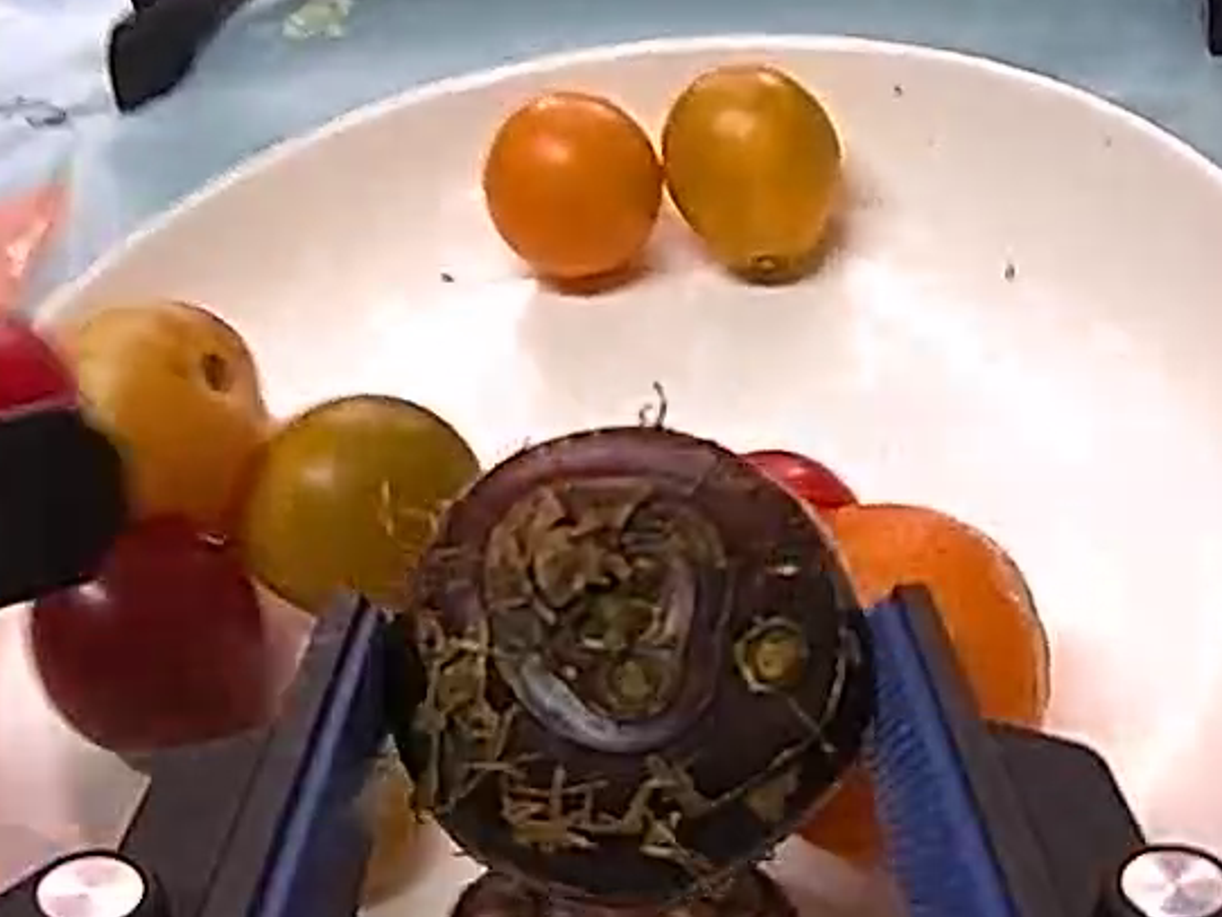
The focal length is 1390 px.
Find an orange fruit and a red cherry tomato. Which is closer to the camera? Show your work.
Orange fruit: pixel (563, 172), depth ≈ 28.1 cm
Red cherry tomato: pixel (150, 660), depth ≈ 19.3 cm
Compare the depths: 19.3 < 28.1
Closer to the camera: red cherry tomato
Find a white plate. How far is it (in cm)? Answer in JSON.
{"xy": [1065, 335], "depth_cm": 24.9}
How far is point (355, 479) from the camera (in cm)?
20.6
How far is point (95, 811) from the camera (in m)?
0.200
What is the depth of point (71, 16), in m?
0.508
